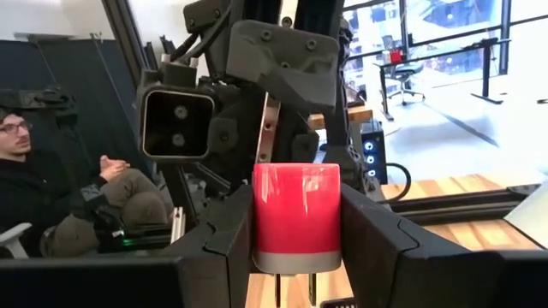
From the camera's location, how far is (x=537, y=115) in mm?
2892

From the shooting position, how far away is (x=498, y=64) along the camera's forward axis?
3545 millimetres

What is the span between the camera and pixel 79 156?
0.64 m

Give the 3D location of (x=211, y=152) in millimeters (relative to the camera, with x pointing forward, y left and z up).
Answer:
(180, 39, -1)

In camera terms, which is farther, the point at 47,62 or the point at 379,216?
the point at 47,62

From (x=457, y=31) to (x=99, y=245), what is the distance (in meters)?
4.37

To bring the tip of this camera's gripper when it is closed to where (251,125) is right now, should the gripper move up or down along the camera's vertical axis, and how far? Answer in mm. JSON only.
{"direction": "up", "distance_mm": 35}

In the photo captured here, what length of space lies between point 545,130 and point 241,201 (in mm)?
3560

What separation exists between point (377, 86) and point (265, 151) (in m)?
4.04

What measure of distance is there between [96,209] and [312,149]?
0.65m

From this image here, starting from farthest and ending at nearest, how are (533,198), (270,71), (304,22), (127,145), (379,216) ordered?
(127,145) → (533,198) → (304,22) → (270,71) → (379,216)

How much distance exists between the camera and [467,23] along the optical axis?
348.8 cm

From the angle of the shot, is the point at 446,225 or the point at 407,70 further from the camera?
the point at 407,70

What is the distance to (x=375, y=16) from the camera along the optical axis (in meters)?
3.63

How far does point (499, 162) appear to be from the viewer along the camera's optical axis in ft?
7.29

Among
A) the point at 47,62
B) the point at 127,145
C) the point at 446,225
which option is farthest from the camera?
the point at 127,145

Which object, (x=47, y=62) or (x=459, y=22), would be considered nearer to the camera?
(x=47, y=62)

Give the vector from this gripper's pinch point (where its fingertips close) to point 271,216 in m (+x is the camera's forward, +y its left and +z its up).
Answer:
(-0.020, 0.011, -0.002)

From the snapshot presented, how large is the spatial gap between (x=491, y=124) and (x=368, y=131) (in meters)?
1.78

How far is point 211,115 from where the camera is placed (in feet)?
0.59

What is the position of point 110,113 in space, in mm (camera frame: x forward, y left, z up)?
(2956, 1733, 406)

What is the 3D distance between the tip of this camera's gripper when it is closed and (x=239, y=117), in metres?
0.08

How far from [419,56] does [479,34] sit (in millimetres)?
734

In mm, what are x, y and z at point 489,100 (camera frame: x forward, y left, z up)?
(3512, -2759, 648)

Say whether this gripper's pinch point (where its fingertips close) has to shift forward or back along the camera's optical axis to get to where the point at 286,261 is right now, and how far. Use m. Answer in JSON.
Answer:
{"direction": "back", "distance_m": 0.022}

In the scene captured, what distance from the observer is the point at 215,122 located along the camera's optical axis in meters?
0.17

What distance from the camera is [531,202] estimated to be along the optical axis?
1.242 ft
